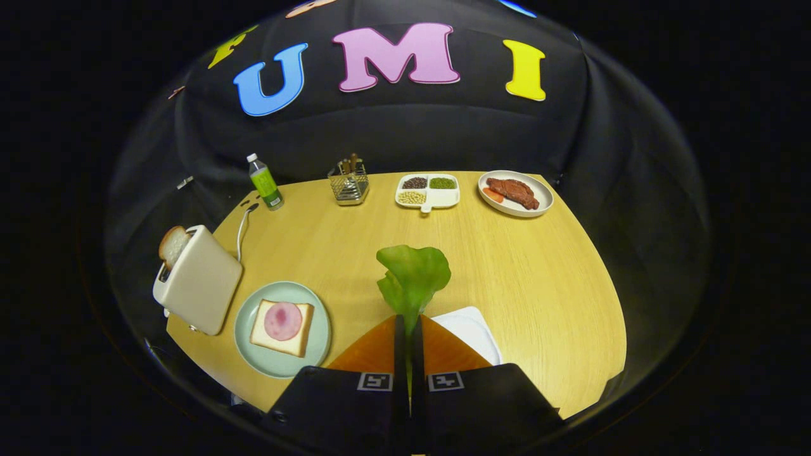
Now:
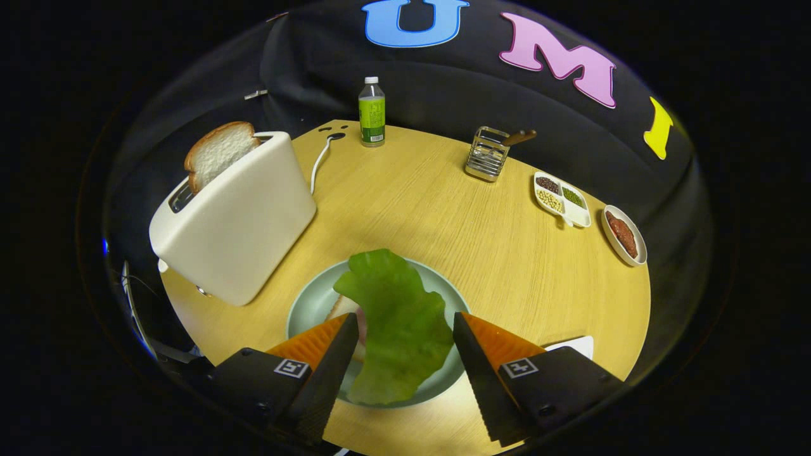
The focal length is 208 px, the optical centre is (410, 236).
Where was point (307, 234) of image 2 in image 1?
[242, 284]
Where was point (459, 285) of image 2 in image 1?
[325, 290]
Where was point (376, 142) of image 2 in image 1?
[277, 205]
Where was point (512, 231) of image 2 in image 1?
[372, 238]
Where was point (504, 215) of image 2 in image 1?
[365, 228]
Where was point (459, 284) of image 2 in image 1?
[326, 289]
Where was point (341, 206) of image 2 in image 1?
[257, 261]
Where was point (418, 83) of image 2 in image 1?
[292, 142]
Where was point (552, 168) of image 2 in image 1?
[429, 165]
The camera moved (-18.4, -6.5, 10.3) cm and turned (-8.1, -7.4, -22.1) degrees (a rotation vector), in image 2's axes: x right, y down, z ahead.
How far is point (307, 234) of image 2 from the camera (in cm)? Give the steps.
In image 1: (242, 284)
Lens distortion: too large to triangulate
Estimated depth ≈ 28.9 cm
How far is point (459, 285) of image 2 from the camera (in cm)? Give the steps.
In image 1: (325, 290)
Lens distortion: too large to triangulate
Estimated depth ≈ 25.5 cm
